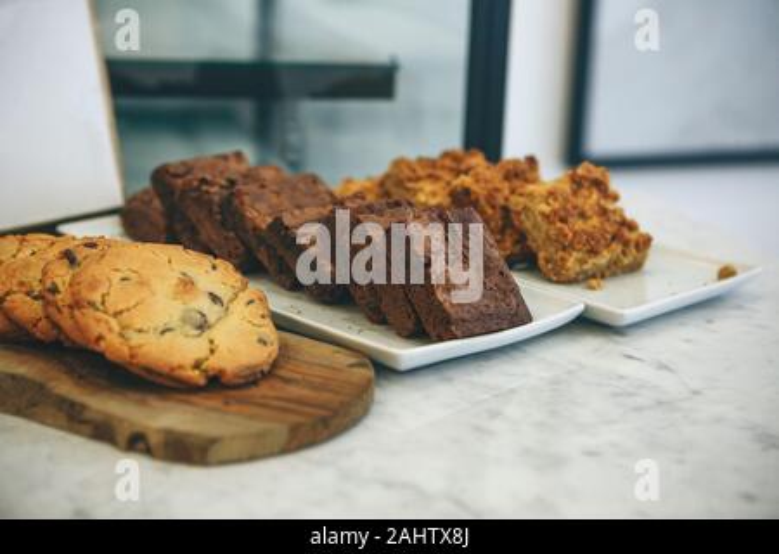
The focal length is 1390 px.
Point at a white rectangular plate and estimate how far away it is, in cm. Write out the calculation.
Location: (366, 331)
Edge pixels: (59, 227), (568, 321)
Size in the image = sqrt((568 - 59)^2 + (321 - 227)^2) = 518 px
True size ≈ 25.9 cm
Depth = focal length * true size / size in the image = 1390 * 25.9 / 518 = 69.5 cm
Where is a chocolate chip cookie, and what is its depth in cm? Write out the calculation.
Location: (173, 315)
Edge pixels: (70, 281), (277, 350)
Size in the image = sqrt((277 - 70)^2 + (350 - 281)^2) = 218 px
True size ≈ 9.8 cm
Depth = focal length * true size / size in the image = 1390 * 9.8 / 218 = 62.5 cm
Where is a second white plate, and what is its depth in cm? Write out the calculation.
Location: (648, 286)
Edge pixels: (520, 283), (760, 270)
Size in the image = sqrt((760 - 520)^2 + (283 - 270)^2) = 240 px
True size ≈ 13.6 cm
Depth = focal length * true size / size in the image = 1390 * 13.6 / 240 = 78.8 cm
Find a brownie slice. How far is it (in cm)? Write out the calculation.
Location: (476, 310)
Edge pixels: (461, 208), (473, 334)
Size in the image = sqrt((473 - 461)^2 + (334 - 208)^2) = 127 px
True size ≈ 6.2 cm
Depth = focal length * true size / size in the image = 1390 * 6.2 / 127 = 67.9 cm
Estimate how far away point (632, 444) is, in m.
0.614
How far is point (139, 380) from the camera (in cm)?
62.3
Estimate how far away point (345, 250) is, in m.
0.714
